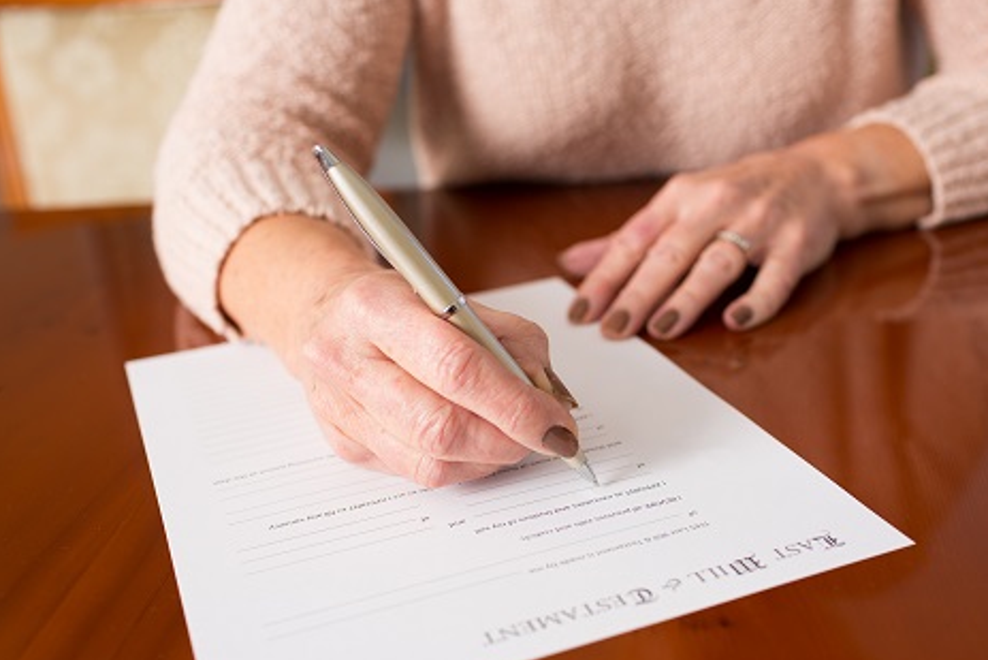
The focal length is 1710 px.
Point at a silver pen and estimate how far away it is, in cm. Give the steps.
Pixel: (417, 265)
Edges: (314, 146), (596, 479)
Apparent span = sqrt((596 - 314)**2 + (479 - 146)**2) = 436 px
Physical span ~ 13.6 cm
Depth = focal length * physical span / apparent span = 1710 * 13.6 / 436 = 53.3 cm
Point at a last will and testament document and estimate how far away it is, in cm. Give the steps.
Pixel: (474, 550)
Edges: (173, 556), (903, 537)
Apparent span = sqrt((903 - 173)**2 + (556 - 537)**2) = 730 px
Physical span ~ 21.5 cm
Depth = focal length * physical span / apparent span = 1710 * 21.5 / 730 = 50.4 cm
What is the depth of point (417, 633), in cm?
46.2
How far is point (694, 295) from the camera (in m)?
0.667
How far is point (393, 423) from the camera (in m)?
0.527
